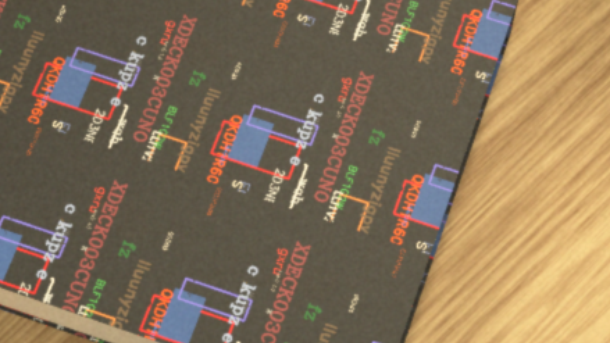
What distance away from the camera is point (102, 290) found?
0.586 meters

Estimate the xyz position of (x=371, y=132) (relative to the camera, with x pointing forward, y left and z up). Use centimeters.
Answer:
(60.4, -2.2, 1.3)

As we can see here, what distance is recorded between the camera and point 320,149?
602 millimetres

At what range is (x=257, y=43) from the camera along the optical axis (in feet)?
2.018

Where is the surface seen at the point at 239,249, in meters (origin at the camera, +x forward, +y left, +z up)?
(0.590, 0.021, -0.025)

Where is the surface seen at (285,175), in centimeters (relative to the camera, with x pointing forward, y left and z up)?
(59.9, 0.6, -0.1)

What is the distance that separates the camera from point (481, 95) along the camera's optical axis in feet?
1.994

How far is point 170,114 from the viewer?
23.88 inches

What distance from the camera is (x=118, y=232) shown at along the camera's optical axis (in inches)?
23.33

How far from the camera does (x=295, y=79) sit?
610 mm

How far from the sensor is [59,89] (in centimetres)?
61.0

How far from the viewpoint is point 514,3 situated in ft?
2.031
